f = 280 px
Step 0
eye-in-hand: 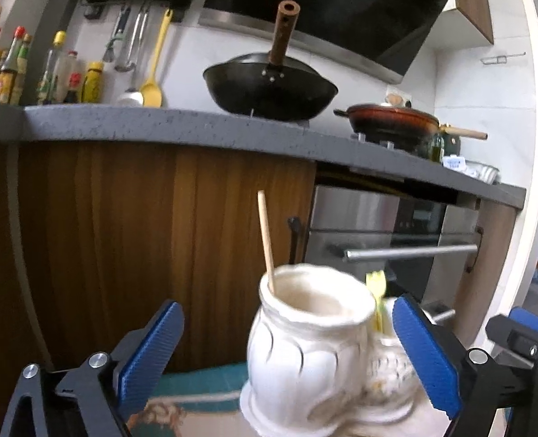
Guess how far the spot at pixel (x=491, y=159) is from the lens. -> 94.5 cm
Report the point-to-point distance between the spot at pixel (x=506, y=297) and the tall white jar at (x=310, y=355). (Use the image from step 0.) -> 123.5 cm
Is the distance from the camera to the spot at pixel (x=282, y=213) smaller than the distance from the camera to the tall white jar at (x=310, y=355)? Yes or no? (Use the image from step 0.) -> no
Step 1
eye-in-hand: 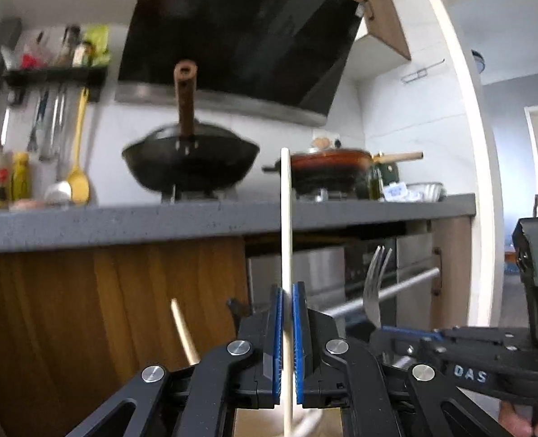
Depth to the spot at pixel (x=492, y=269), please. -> 85.8 cm
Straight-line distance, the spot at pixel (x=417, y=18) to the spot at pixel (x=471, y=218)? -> 106.4 cm
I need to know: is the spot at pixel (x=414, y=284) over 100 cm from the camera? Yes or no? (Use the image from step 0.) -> no
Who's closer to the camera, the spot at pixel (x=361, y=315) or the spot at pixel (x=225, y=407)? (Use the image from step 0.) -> the spot at pixel (x=361, y=315)
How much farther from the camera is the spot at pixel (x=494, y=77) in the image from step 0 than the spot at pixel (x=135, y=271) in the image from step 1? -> 53.8 cm
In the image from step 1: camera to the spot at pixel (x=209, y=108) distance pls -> 97.7 cm
